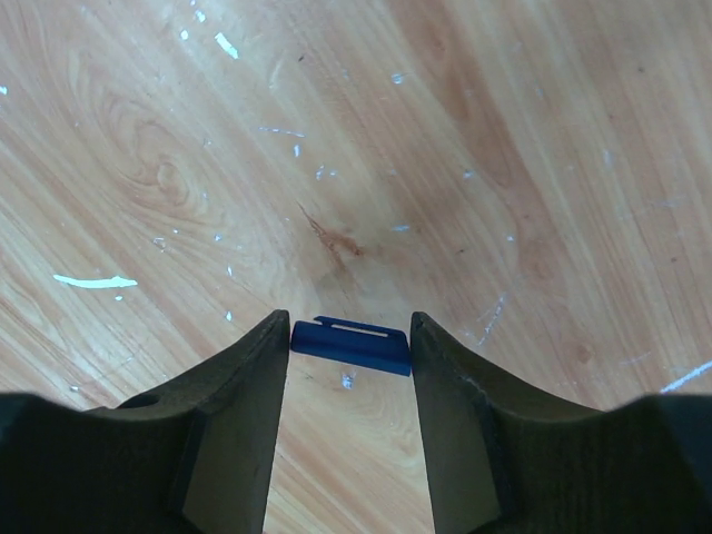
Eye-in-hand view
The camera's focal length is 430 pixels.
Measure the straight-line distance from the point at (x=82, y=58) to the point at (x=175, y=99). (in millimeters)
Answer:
It's about 31mm.
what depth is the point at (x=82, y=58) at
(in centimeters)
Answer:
Maybe 13.7cm.
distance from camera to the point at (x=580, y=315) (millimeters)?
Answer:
Depth: 170mm.
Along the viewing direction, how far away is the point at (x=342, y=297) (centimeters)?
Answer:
Looks like 17.1cm.
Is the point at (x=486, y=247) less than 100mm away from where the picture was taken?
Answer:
No
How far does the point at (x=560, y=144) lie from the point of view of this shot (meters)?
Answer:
It's roughly 0.142m from the lens.
